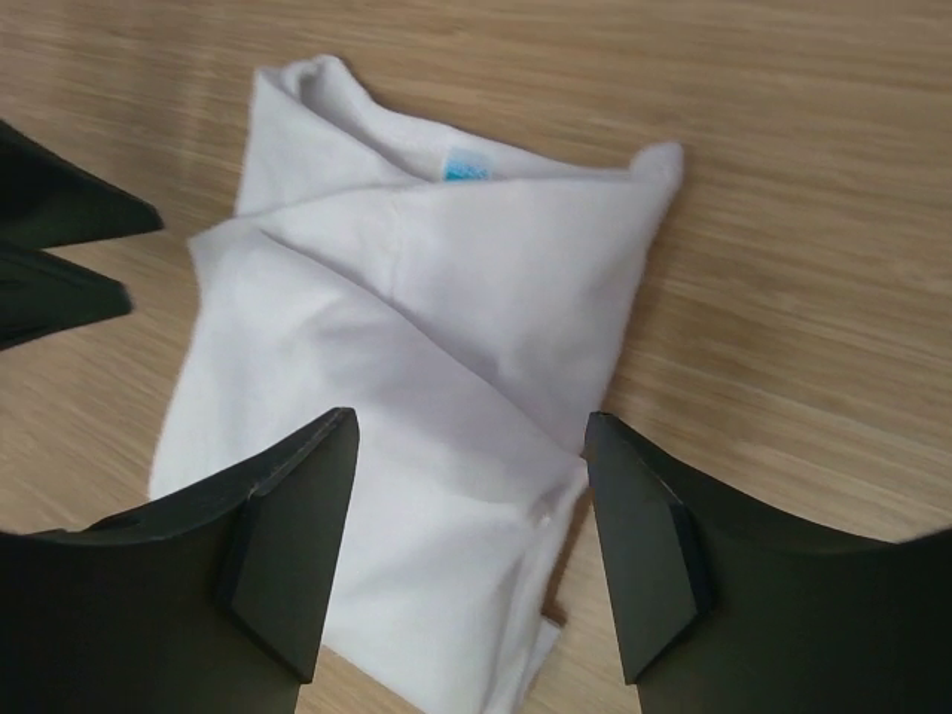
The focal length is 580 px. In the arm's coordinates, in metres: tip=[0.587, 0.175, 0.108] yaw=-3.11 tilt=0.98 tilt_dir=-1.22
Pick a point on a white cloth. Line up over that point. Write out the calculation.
White cloth: at (454, 311)
Where the gripper would land: (545, 413)
Offset right in the image ≈ -0.041 m
Offset up in the image ≈ 0.038 m
Image right, in the arm's axes = (cos(yaw), sin(yaw)) = (cos(-3.11), sin(-3.11)) = (-1.000, -0.032)
Image up, in the arm's axes = (-sin(yaw), cos(yaw)) = (0.032, -1.000)
Move = offset right × image right + offset up × image up = -0.041 × (-1.000, -0.032) + 0.038 × (0.032, -1.000) = (0.042, -0.037) m
New position = tip + move = (0.587, 0.175) + (0.042, -0.037) = (0.629, 0.138) m
Distance to move = √(0.042² + (-0.037)²) = 0.056 m
Already lined up (within 0.02 m)? 0.056 ≥ 0.02, so no
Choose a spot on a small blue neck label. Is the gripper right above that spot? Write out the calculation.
Small blue neck label: at (464, 164)
Where the gripper would land: (545, 413)
Offset right in the image ≈ -0.039 m
Offset up in the image ≈ 0.099 m
Image right, in the arm's axes = (cos(yaw), sin(yaw)) = (cos(-3.11), sin(-3.11)) = (-1.000, -0.032)
Image up, in the arm's axes = (-sin(yaw), cos(yaw)) = (0.032, -1.000)
Move = offset right × image right + offset up × image up = -0.039 × (-1.000, -0.032) + 0.099 × (0.032, -1.000) = (0.042, -0.098) m
New position = tip + move = (0.587, 0.175) + (0.042, -0.098) = (0.629, 0.077) m
Distance to move = √(0.042² + (-0.098)²) = 0.107 m
Lined up (within 0.02 m)? 0.107 ≥ 0.02, so no
